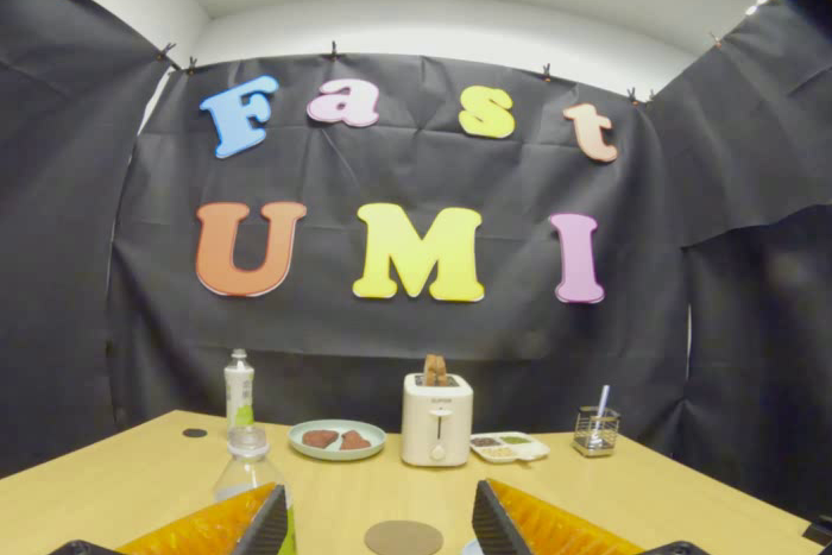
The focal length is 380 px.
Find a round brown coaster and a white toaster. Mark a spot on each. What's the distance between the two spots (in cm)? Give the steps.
Round brown coaster: at (403, 540), depth ≈ 39.1 cm
White toaster: at (436, 418), depth ≈ 65.4 cm
Difference across the image ≈ 12.6 cm
Depth difference = 65.4 - 39.1 = 26.3 cm
Distance = √(difference across the image² + depth difference²) = √(12.6² + 26.3²) = 29.2 cm
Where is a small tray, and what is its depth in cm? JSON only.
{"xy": [509, 447], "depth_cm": 72.3}
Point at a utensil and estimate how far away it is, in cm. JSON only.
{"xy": [596, 429], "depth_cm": 68.4}
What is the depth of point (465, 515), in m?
0.458
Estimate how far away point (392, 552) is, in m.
0.365
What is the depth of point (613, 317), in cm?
98.9
